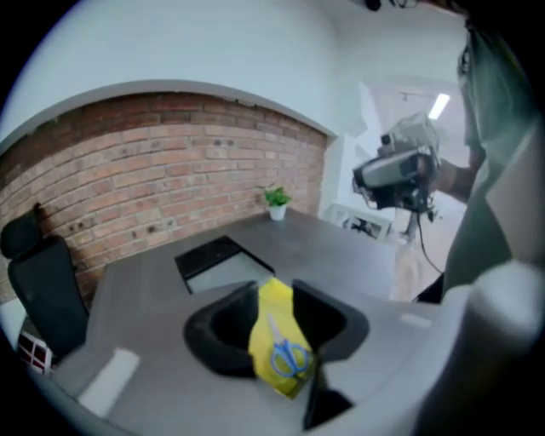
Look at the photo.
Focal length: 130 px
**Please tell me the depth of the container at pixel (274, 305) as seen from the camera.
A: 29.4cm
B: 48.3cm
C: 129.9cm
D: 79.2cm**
A: 29.4cm

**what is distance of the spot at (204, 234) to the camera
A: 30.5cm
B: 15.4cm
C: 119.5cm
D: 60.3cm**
D: 60.3cm

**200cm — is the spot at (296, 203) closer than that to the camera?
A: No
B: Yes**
B: Yes

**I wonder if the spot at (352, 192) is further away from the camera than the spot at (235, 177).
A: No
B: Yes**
B: Yes

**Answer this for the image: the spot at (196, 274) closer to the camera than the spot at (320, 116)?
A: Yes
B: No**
A: Yes

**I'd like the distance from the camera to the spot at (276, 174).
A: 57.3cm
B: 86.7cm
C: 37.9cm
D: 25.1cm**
B: 86.7cm

